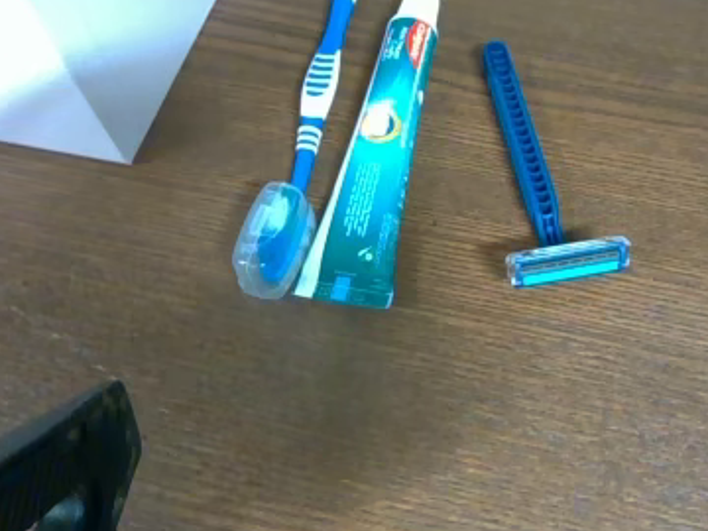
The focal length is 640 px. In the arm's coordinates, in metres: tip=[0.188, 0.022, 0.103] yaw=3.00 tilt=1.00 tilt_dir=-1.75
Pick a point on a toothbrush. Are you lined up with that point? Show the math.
Toothbrush: at (280, 225)
Where the gripper would land, going straight down: (419, 506)
Offset right in the image: about -0.050 m
Offset up in the image: about 0.082 m
Image right, in the arm's axes = (cos(yaw), sin(yaw)) = (cos(3.00), sin(3.00)) = (-0.990, 0.141)
Image up, in the arm's axes = (-sin(yaw), cos(yaw)) = (-0.141, -0.990)
Move = offset right * image right + offset up * image up = -0.050 * (-0.990, 0.141) + 0.082 * (-0.141, -0.990) = (0.038, -0.088) m
New position = tip + move = (0.188, 0.022) + (0.038, -0.088) = (0.226, -0.066) m
Distance to move = sqrt(0.038^2 + (-0.088)^2) = 0.096 m
Lined up (within 0.02 m)? 0.096 >= 0.02, so no
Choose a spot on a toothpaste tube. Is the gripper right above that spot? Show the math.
Toothpaste tube: at (351, 264)
Where the gripper would land, going straight down: (419, 506)
Offset right in the image: about -0.027 m
Offset up in the image: about 0.073 m
Image right, in the arm's axes = (cos(yaw), sin(yaw)) = (cos(3.00), sin(3.00)) = (-0.990, 0.141)
Image up, in the arm's axes = (-sin(yaw), cos(yaw)) = (-0.141, -0.990)
Move = offset right * image right + offset up * image up = -0.027 * (-0.990, 0.141) + 0.073 * (-0.141, -0.990) = (0.016, -0.076) m
New position = tip + move = (0.188, 0.022) + (0.016, -0.076) = (0.204, -0.054) m
Distance to move = sqrt(0.016^2 + (-0.076)^2) = 0.078 m
Lined up (within 0.02 m)? 0.078 >= 0.02, so no
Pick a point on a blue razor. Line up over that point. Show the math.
Blue razor: at (559, 262)
Where the gripper would land, going straight down: (419, 506)
Offset right in the image: about 0.045 m
Offset up in the image: about 0.074 m
Image right, in the arm's axes = (cos(yaw), sin(yaw)) = (cos(3.00), sin(3.00)) = (-0.990, 0.141)
Image up, in the arm's axes = (-sin(yaw), cos(yaw)) = (-0.141, -0.990)
Move = offset right * image right + offset up * image up = 0.045 * (-0.990, 0.141) + 0.074 * (-0.141, -0.990) = (-0.055, -0.067) m
New position = tip + move = (0.188, 0.022) + (-0.055, -0.067) = (0.133, -0.045) m
Distance to move = sqrt((-0.055)^2 + (-0.067)^2) = 0.087 m
Lined up before moving (within 0.02 m)? 0.087 >= 0.02, so no
